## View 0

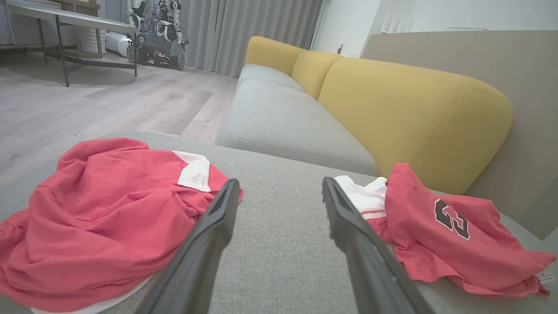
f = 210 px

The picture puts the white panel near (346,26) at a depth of 210.8 centimetres.
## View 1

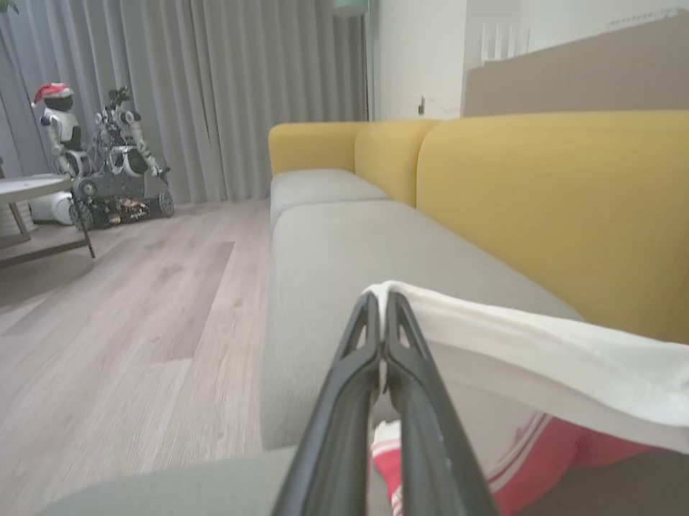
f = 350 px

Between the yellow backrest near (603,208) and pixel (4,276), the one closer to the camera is the yellow backrest near (603,208).
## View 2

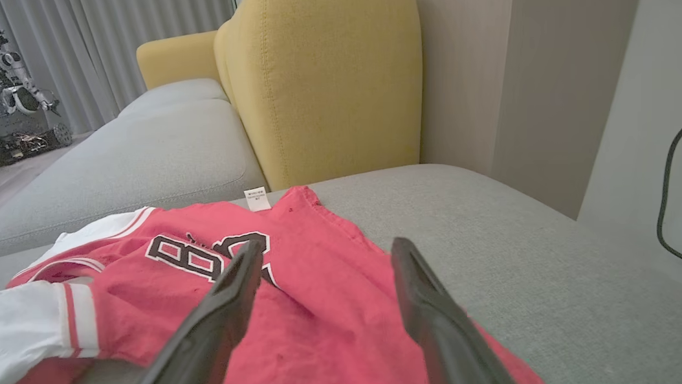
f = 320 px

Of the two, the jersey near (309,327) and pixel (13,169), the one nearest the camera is the jersey near (309,327).
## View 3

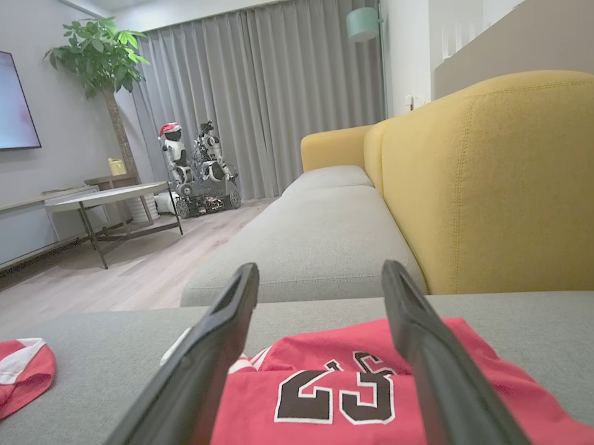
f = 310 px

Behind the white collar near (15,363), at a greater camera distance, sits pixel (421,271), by 31.5 centimetres.
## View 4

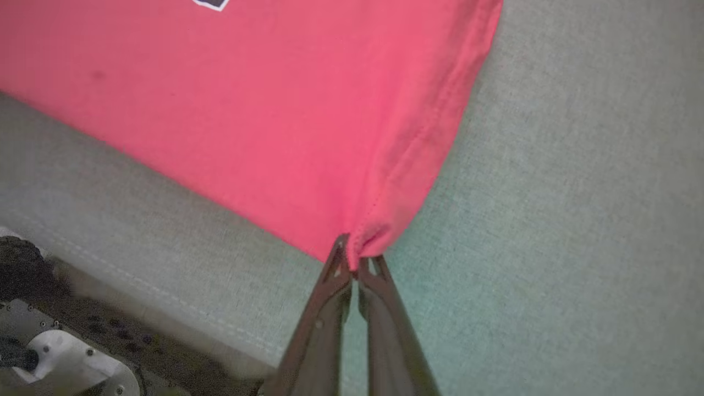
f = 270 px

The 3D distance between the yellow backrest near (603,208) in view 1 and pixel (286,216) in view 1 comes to 101.5 centimetres.
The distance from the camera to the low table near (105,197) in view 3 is 199.1 centimetres.
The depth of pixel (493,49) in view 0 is 76.6 centimetres.
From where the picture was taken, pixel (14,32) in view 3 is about 255.7 centimetres away.
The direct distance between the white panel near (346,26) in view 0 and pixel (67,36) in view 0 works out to 310.5 centimetres.
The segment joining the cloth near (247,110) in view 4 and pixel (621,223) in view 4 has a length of 23.1 centimetres.
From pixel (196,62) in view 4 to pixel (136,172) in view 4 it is 7.9 centimetres.
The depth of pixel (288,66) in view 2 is 51.7 centimetres.
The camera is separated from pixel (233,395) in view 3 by 23.3 centimetres.
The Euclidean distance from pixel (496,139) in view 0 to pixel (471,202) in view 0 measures 47.3 centimetres.
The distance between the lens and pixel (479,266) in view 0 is 26.6 centimetres.
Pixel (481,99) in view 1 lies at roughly 150.7 centimetres from the camera.
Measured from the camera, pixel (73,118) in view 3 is 302.6 centimetres away.
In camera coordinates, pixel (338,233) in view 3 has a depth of 80.7 centimetres.
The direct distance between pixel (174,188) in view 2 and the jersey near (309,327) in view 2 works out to 49.2 centimetres.
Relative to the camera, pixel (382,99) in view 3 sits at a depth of 348.8 centimetres.
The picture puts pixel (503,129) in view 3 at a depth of 46.0 centimetres.
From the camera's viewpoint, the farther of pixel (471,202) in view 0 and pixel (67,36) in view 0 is pixel (67,36) in view 0.
